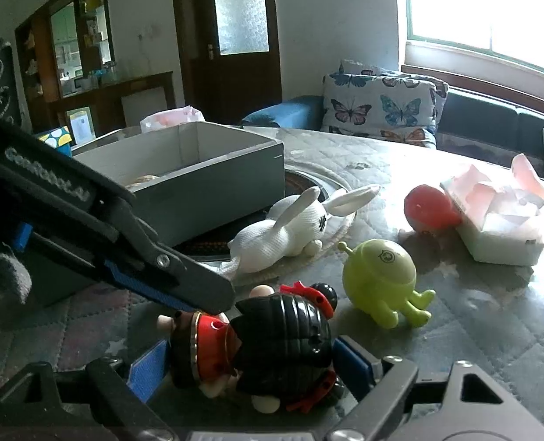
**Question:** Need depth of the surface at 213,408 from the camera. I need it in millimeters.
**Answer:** 151 millimetres

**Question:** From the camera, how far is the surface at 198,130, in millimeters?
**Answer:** 456 millimetres

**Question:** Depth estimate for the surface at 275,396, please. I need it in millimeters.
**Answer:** 126 millimetres

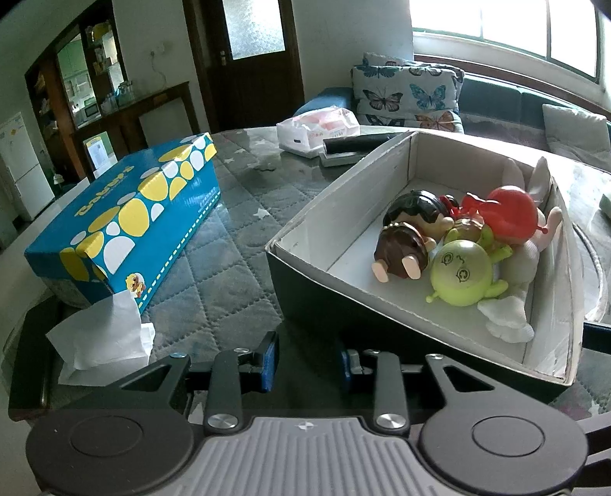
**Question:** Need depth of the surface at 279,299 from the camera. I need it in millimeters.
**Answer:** 198 millimetres

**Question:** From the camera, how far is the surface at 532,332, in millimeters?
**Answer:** 152 millimetres

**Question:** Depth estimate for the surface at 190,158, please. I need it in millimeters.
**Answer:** 292 millimetres

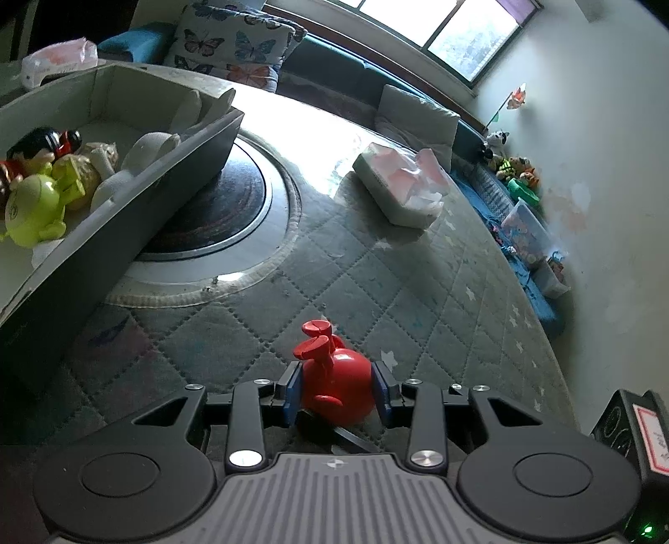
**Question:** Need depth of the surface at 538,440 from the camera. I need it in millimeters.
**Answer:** 58 millimetres

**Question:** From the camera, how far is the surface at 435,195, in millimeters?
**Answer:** 365 millimetres

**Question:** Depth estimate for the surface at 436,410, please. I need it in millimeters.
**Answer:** 82 millimetres

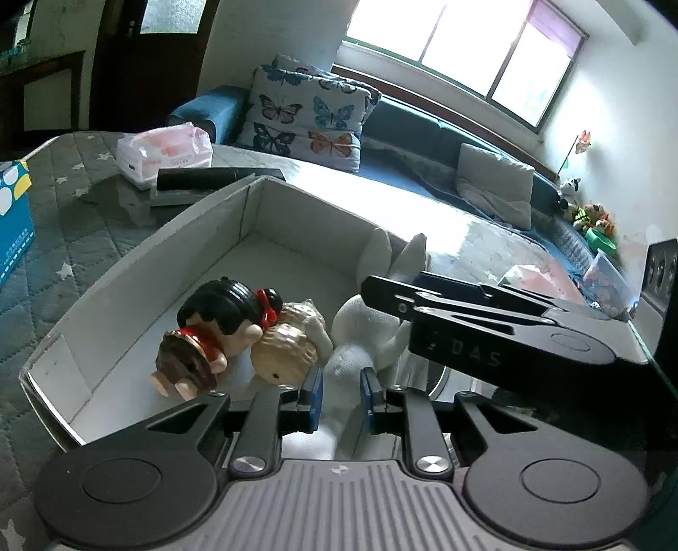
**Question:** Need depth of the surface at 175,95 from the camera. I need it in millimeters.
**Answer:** 1528 millimetres

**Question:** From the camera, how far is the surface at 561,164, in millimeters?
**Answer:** 2040 millimetres

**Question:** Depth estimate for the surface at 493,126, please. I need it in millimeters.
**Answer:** 2186 millimetres

